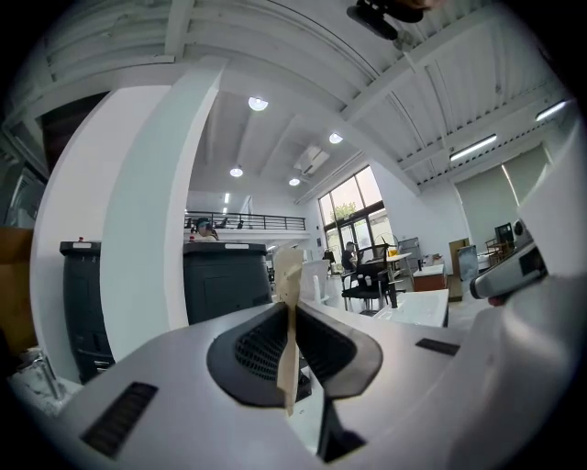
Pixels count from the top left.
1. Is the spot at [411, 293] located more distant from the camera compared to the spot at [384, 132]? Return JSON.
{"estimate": false}
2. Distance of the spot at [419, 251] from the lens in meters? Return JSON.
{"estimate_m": 3.14}
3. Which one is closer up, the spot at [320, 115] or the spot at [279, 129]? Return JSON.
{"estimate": "spot at [320, 115]"}
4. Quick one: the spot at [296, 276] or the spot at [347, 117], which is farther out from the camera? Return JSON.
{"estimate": "spot at [347, 117]"}
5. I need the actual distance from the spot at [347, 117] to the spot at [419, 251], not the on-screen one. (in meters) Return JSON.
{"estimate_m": 4.01}
